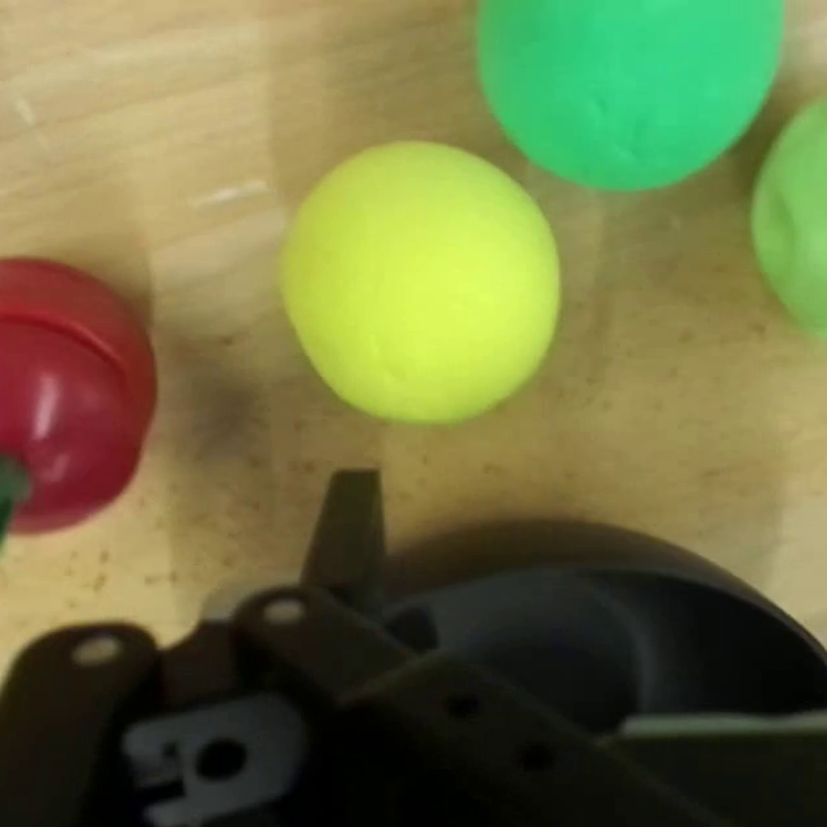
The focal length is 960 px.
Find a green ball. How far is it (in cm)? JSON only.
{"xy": [623, 80], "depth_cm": 17.3}
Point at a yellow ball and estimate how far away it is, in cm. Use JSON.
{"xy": [420, 253], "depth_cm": 18.3}
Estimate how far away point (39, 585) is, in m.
0.254
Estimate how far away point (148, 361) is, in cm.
21.4
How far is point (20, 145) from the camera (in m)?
0.209
